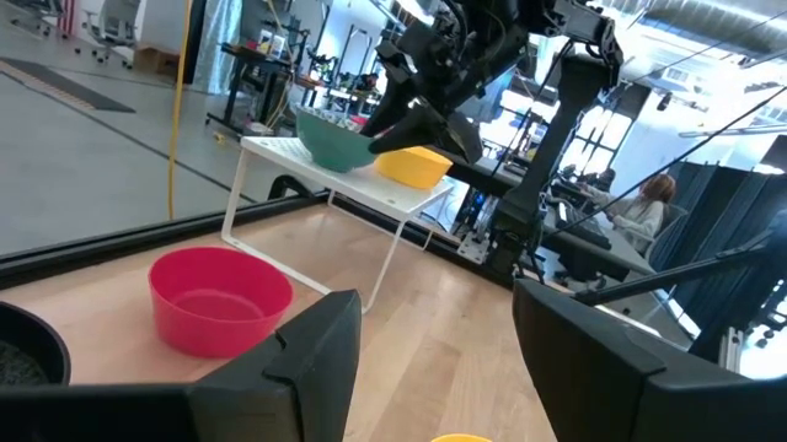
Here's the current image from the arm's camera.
How broad is the red bowl near <223, 294>? around 11.1 cm
distance from camera to the red bowl near <223, 294>? around 39.4 cm
